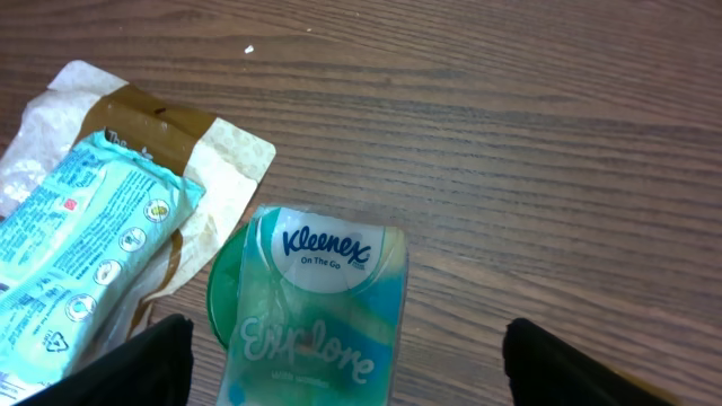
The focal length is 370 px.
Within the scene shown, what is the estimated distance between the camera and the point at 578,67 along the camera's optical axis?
23.9 cm

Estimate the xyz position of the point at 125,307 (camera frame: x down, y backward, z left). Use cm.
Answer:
(5.8, -19.7, 12.6)

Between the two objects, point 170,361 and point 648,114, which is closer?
point 170,361

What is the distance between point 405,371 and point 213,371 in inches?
4.47

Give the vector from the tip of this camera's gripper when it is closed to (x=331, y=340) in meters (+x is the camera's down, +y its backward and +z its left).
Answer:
(0.007, -0.016, 0.008)

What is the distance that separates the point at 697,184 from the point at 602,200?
60 mm

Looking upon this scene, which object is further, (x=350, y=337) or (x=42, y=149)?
(x=42, y=149)

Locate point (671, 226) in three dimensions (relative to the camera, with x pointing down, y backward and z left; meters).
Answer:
(0.015, -0.222, -0.193)

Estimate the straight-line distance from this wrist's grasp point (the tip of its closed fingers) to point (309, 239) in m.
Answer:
0.036

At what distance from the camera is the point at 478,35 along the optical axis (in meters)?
0.244

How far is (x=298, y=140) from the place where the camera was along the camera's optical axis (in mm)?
236

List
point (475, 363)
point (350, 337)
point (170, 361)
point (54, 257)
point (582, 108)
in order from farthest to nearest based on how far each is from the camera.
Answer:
point (582, 108)
point (475, 363)
point (54, 257)
point (350, 337)
point (170, 361)

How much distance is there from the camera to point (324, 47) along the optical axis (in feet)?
0.803

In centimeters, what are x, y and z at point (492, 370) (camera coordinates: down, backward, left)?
(9.9, -21.3, -7.9)

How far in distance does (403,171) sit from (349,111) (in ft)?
0.174

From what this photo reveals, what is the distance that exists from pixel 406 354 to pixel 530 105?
0.574ft

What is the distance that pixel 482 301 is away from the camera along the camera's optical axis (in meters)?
0.219

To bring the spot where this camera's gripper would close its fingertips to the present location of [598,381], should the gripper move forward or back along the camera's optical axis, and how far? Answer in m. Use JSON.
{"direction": "back", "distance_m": 0.032}

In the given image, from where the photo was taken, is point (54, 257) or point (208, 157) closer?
point (54, 257)

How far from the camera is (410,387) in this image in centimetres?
21.2

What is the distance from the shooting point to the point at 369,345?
0.364 feet

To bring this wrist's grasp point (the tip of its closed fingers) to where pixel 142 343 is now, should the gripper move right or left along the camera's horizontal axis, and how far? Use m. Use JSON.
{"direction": "left", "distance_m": 0.044}

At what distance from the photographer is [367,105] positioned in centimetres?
23.8

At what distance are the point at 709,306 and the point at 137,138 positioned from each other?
358 millimetres

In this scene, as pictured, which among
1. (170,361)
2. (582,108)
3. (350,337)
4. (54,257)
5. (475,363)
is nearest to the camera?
(170,361)

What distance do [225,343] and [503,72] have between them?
0.225m

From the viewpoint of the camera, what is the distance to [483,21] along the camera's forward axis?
0.245 meters
